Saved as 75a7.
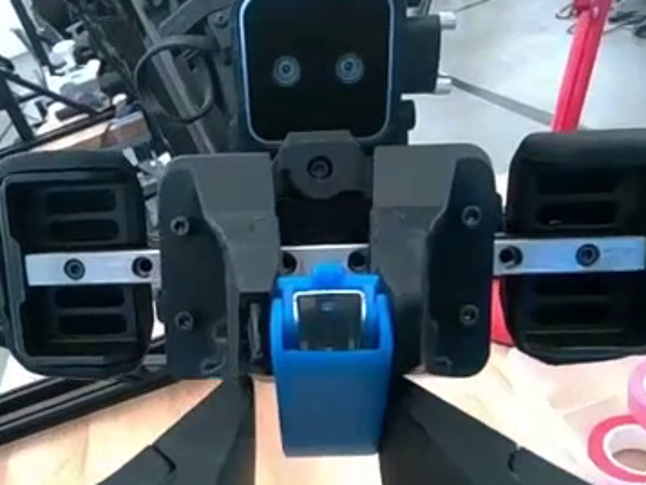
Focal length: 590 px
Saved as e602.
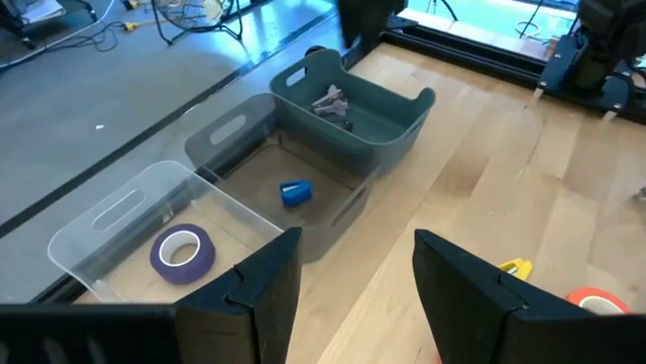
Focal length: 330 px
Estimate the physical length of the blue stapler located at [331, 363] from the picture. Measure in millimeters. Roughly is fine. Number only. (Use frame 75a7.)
32
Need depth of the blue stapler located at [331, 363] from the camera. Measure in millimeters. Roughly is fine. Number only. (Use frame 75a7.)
88
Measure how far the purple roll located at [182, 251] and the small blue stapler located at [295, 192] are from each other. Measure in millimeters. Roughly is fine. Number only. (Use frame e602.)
144
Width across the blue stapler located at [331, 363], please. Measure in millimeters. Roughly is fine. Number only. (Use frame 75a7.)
18
